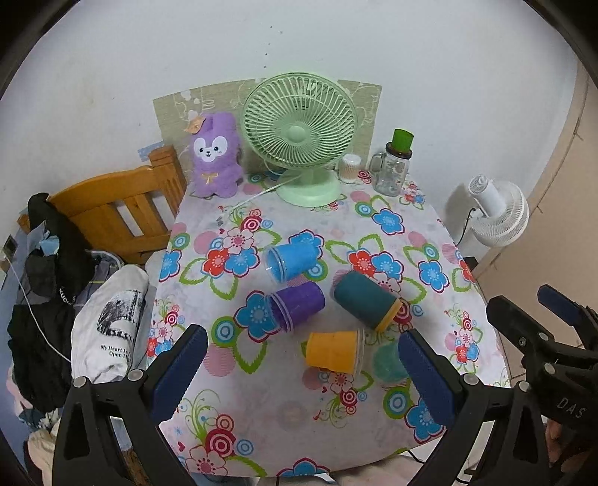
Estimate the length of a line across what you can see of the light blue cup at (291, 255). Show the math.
Real span ≈ 5.8 cm
Edge pixels: (288, 244), (298, 276)
Span in the image = √((298 − 288)² + (276 − 244)²) = 34 px
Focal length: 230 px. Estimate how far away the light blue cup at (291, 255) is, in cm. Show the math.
Distance from the camera = focal length × real span ÷ span in the image = 230 × 5.8 ÷ 34 = 39.2 cm
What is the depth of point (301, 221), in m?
0.521
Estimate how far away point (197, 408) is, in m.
0.283
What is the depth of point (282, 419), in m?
0.286
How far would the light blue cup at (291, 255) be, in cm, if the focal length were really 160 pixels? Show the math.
Distance from the camera = focal length × real span ÷ span in the image = 160 × 5.8 ÷ 34 = 27.3 cm
